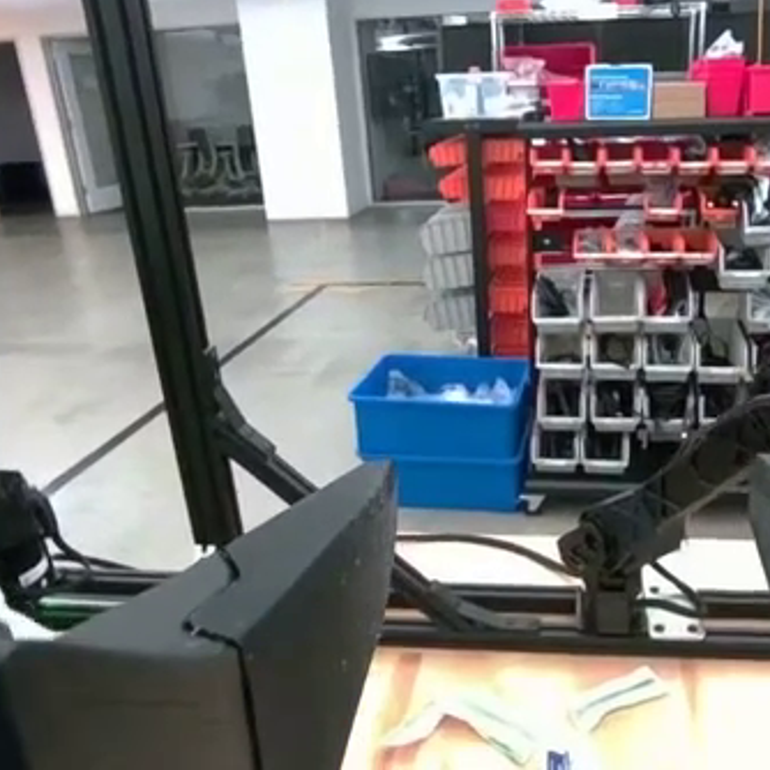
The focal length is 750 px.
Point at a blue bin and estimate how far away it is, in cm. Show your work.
Location: (420, 427)
Edges: (356, 406), (526, 406)
Size in the image = 526 - 356 = 170 px
Physical size ≈ 53.9 cm
Depth = focal length × physical size / size in the image = 750 × 53.9 / 170 = 237.8 cm
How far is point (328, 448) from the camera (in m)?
2.817
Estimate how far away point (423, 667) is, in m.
0.670
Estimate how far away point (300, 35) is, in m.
5.415
